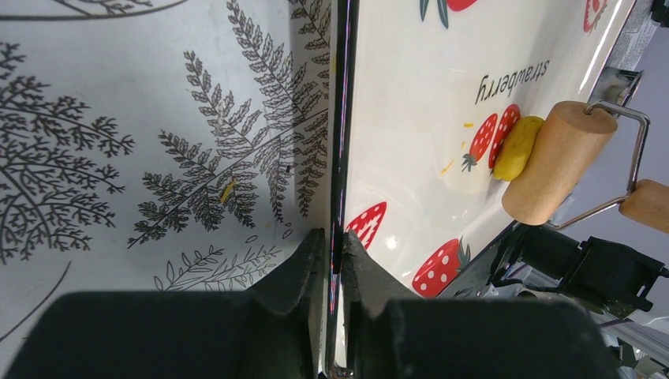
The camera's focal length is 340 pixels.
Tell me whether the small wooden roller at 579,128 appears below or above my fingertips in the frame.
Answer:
above
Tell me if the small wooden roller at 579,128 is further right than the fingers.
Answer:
yes
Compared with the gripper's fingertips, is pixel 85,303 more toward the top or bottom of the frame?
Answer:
bottom
